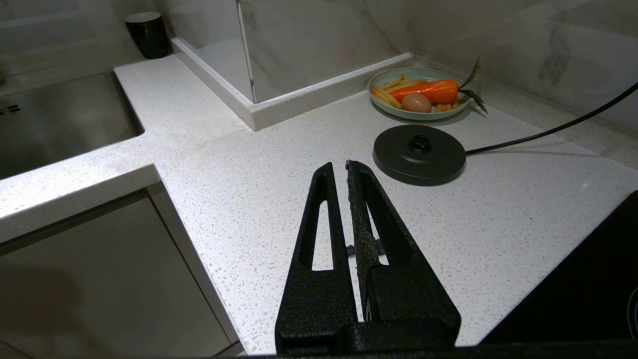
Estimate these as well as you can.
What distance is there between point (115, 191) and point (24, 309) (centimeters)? 27.7 centimetres
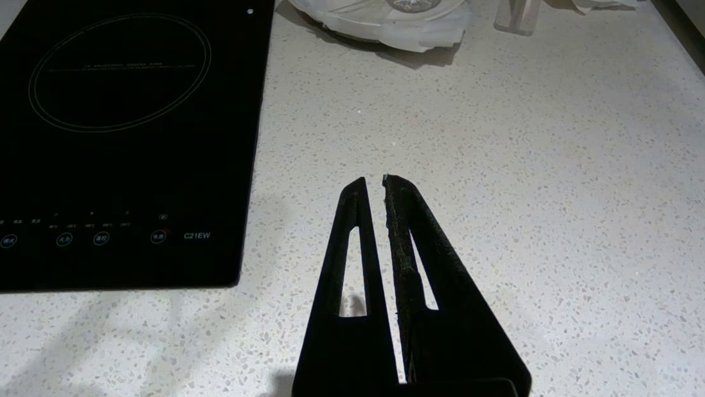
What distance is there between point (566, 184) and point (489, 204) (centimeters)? 7.5 centimetres
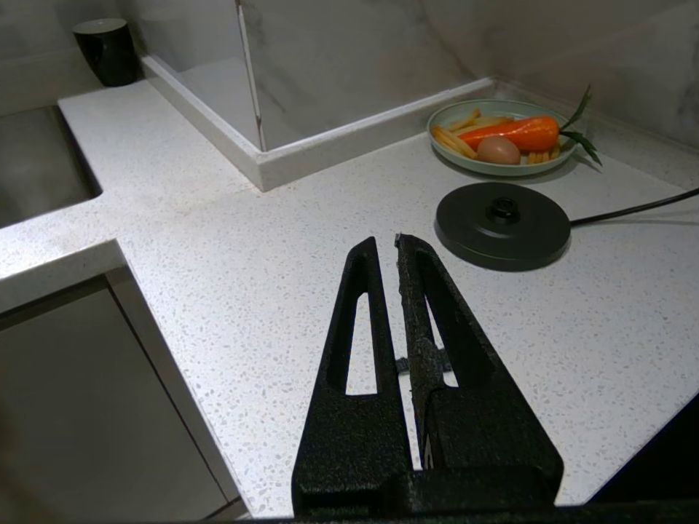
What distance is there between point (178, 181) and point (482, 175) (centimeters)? 39.2 centimetres
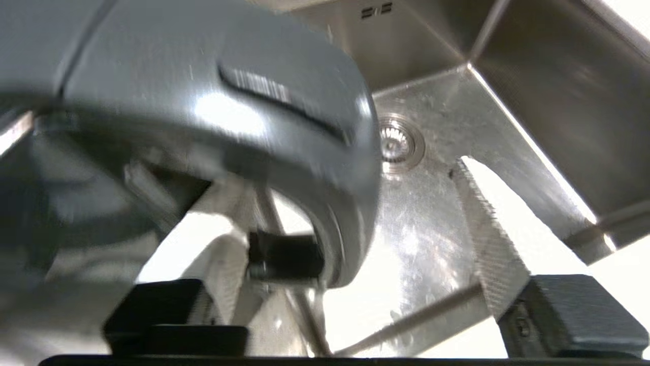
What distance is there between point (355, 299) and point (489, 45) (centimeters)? 50.0 centimetres
